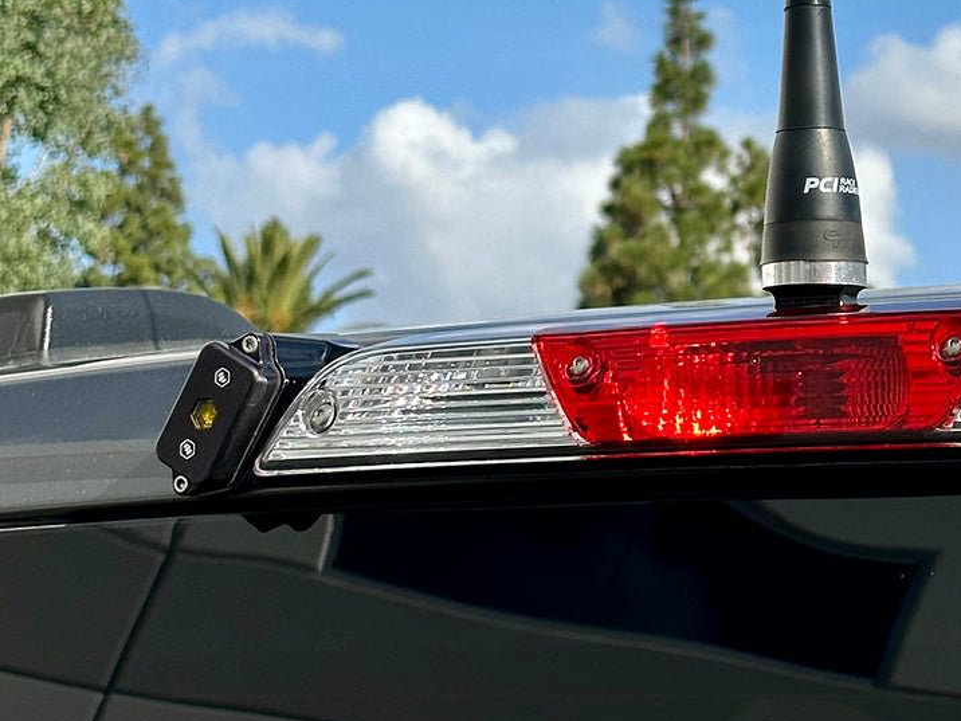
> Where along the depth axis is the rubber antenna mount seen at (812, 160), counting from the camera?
About 1.181 m from the camera.
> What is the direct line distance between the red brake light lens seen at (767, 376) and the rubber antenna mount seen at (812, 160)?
~0.171 m
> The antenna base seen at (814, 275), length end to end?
0.039 m or so.
